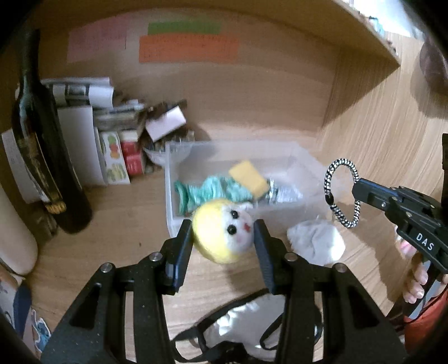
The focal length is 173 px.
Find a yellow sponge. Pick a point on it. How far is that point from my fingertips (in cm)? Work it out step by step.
Where the fingertips would meet: pixel (223, 226), depth ≈ 13.1 cm
Yellow sponge: pixel (247, 177), depth ≈ 25.9 cm
Forward = object depth − fingertip depth = 25.9 − 13.1 = 12.8 cm
Right of the fingertips ≈ 3.7 cm
Down from the fingertips ≈ -4.0 cm
Straight-line distance = √(forward² + right² + down²) = √(12.8² + 3.7² + (-4.0)²) = 13.9 cm
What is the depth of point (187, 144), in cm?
27.0
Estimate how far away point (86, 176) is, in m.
0.239
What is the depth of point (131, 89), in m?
0.282
